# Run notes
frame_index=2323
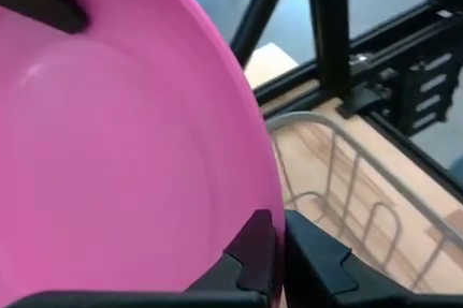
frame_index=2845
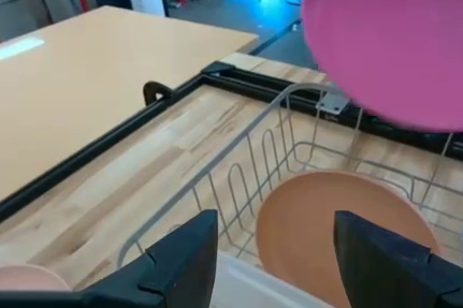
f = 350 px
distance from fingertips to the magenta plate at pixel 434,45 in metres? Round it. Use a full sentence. From the end effector fingertips to the magenta plate at pixel 434,45 it is 0.25 meters.
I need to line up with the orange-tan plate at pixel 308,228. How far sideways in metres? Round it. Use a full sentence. To line the gripper up with the orange-tan plate at pixel 308,228, it needs to move 0.06 meters to the right.
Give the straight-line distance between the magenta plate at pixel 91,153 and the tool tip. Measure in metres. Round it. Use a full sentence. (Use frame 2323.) From the fingertips, the distance to the magenta plate at pixel 91,153 comes to 0.09 meters.
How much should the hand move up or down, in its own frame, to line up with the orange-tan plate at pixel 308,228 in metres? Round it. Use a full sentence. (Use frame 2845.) On the wrist cam picture, the orange-tan plate at pixel 308,228 is away from where the fingers aim, vertically, by 0.13 meters down.
